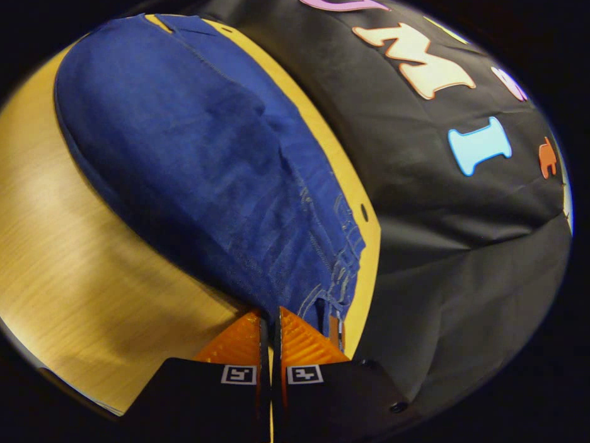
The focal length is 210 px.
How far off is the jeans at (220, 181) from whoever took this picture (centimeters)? About 14.8 cm
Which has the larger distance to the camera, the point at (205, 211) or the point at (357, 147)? The point at (357, 147)
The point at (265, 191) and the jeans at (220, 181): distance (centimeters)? About 5.0 cm
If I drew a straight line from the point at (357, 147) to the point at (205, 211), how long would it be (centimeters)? About 66.3 cm
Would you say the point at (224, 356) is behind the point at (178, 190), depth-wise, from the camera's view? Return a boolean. False
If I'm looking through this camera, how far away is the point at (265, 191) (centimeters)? About 18.7 cm
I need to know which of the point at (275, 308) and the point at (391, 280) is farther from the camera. The point at (391, 280)
